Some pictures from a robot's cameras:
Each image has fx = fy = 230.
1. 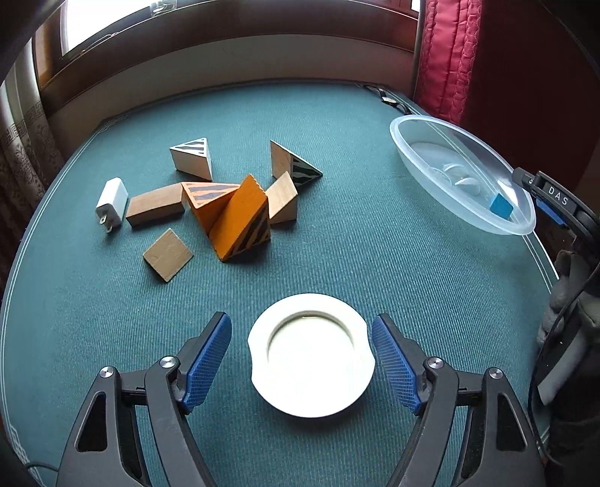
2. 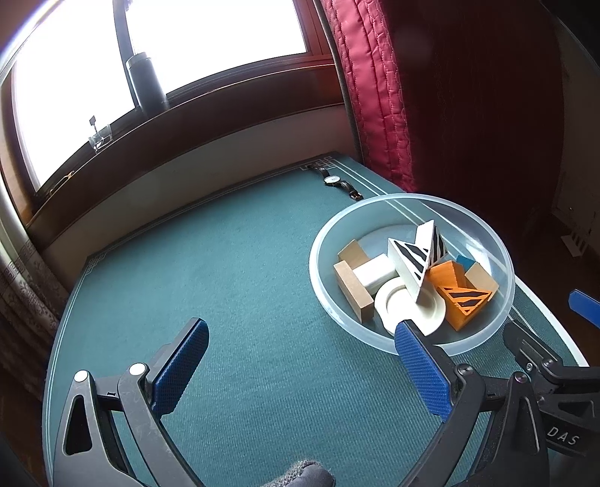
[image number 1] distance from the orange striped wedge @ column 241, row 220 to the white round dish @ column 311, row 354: 9.6 cm
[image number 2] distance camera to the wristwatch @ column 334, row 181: 42.2 cm
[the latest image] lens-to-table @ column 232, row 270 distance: 30.7 cm
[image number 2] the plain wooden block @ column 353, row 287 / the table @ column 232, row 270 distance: 17.4 cm
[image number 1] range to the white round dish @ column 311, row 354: 11.3 cm
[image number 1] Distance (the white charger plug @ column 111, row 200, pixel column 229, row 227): 12.9 cm
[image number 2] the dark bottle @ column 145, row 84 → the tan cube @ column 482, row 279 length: 71.8 cm
